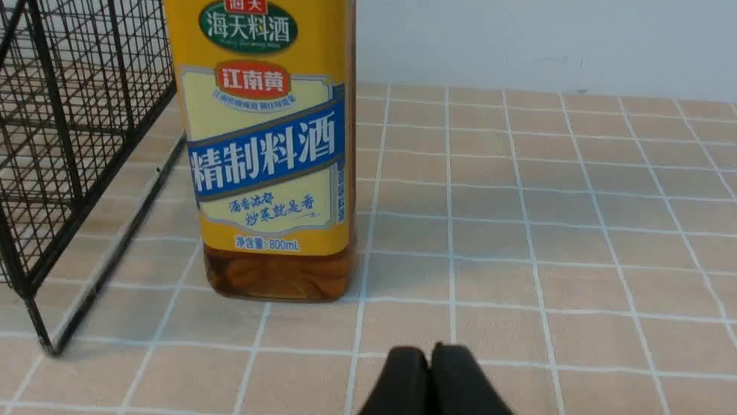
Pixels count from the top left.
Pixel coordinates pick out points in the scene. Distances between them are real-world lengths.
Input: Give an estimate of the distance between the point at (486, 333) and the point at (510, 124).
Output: approx. 25.3 centimeters
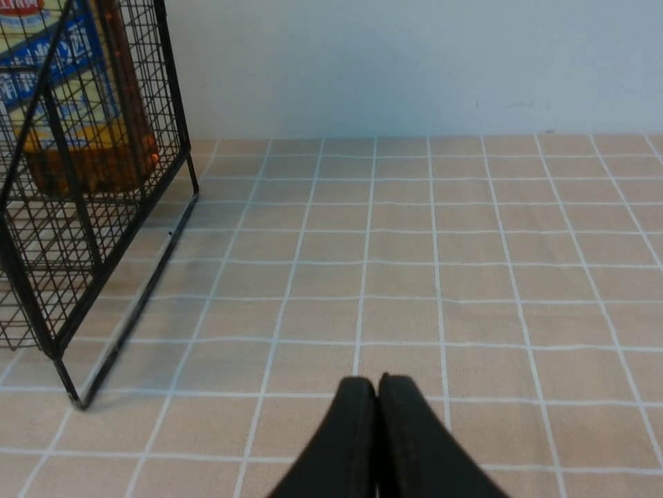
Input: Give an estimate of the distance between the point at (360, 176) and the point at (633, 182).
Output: approx. 23.2 centimeters
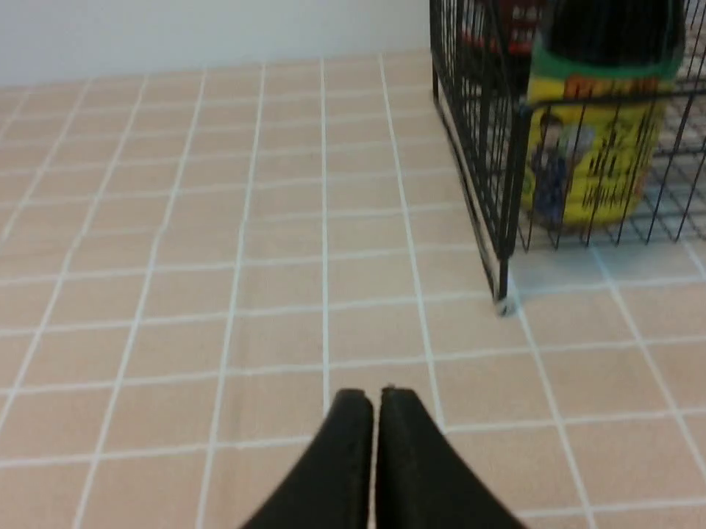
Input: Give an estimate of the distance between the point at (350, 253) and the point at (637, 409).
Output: approx. 16.3 centimeters
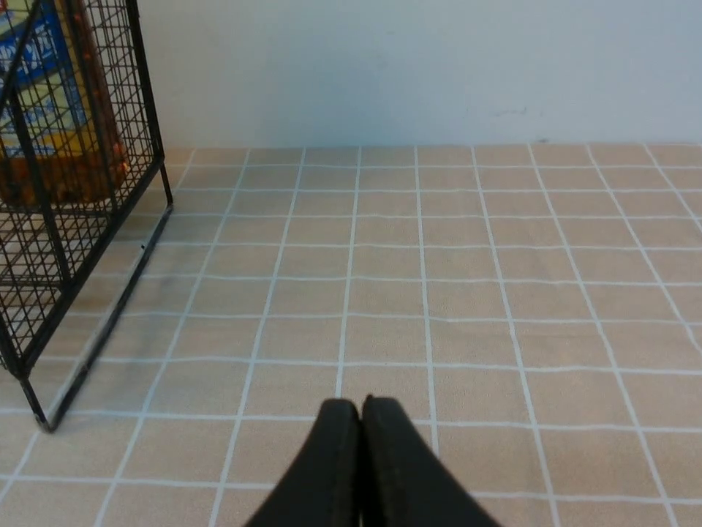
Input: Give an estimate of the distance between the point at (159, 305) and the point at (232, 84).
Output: approx. 24.0 centimeters
